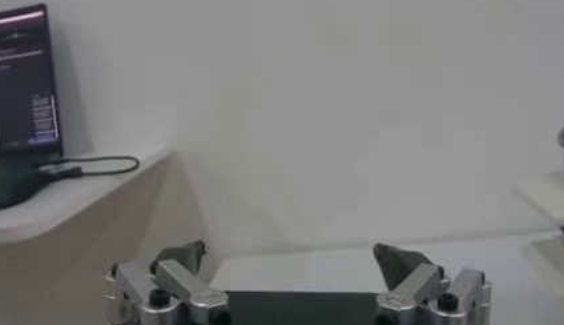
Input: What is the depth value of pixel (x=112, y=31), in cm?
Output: 72.5
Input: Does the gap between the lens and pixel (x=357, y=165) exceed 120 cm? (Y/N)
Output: N
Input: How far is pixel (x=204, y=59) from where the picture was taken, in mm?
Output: 709
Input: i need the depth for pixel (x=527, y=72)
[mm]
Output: 636
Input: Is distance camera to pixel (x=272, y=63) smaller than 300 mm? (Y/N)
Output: N
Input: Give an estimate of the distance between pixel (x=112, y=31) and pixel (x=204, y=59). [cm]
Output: 16.9
